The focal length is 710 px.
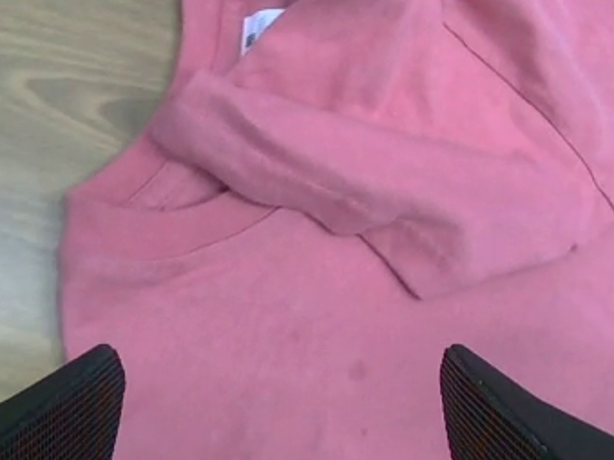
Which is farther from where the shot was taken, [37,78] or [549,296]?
[549,296]

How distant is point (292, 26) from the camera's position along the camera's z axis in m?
0.29

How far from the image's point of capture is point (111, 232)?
0.27 meters

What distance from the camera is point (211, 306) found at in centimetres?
27.9

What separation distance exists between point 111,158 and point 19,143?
0.109 feet

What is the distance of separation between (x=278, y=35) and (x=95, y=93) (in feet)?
0.25

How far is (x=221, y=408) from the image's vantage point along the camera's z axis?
0.28 metres

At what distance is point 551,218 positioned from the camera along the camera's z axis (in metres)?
0.35

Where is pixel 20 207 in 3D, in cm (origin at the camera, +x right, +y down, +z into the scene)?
(-10.4, -0.8, 25.7)

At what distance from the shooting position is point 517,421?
98mm

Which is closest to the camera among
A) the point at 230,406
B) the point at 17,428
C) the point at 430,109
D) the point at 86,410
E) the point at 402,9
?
the point at 17,428

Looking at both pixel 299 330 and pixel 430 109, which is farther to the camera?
pixel 430 109

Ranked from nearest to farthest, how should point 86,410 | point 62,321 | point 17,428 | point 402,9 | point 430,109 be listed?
point 17,428 < point 86,410 < point 62,321 < point 402,9 < point 430,109

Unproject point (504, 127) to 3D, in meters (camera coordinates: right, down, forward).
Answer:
(0.096, -0.050, 0.350)

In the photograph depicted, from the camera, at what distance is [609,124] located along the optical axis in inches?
14.63

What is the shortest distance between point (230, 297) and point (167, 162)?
0.193ft

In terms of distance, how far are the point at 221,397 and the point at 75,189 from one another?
9.7 cm

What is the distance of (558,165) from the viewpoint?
14.04 inches

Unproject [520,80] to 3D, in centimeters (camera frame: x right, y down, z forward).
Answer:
(10.5, -7.3, 35.4)

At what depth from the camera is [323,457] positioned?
0.945ft

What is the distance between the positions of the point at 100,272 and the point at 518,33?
8.94 inches

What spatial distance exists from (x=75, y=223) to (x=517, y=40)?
225mm
